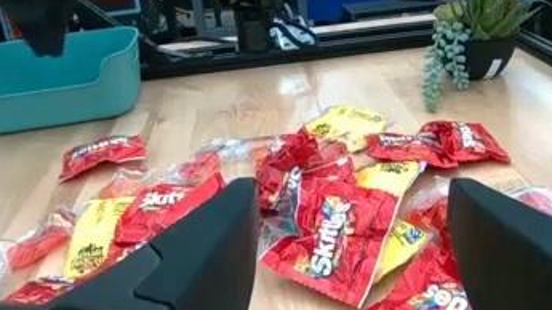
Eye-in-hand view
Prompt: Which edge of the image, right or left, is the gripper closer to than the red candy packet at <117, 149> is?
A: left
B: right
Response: B

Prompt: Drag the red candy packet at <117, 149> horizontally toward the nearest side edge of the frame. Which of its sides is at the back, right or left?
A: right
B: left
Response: A

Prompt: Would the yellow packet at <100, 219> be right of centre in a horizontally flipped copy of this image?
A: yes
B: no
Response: A

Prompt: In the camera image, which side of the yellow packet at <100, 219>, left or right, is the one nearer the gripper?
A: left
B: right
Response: B

